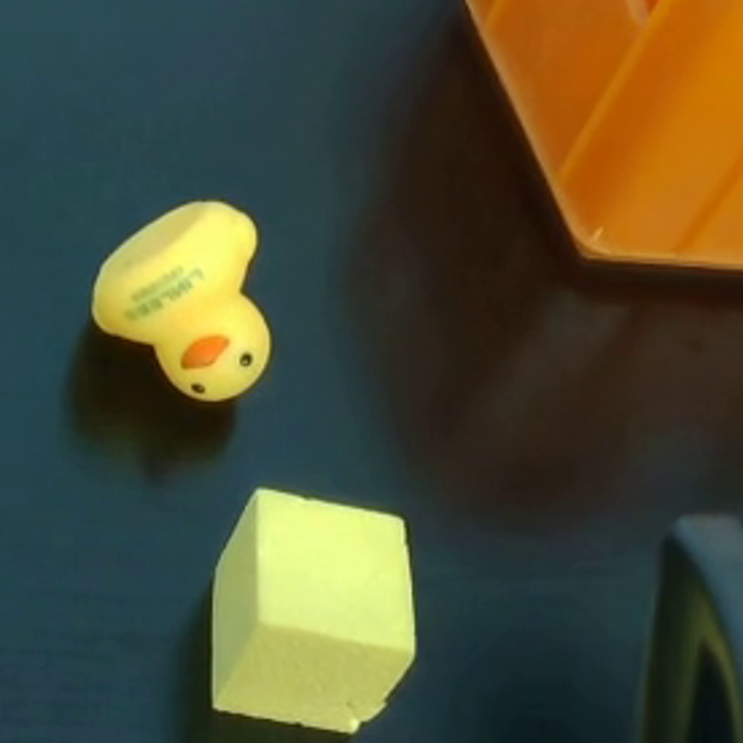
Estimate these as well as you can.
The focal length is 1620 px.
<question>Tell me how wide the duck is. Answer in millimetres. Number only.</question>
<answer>49</answer>
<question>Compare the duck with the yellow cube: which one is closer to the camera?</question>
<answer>yellow cube</answer>
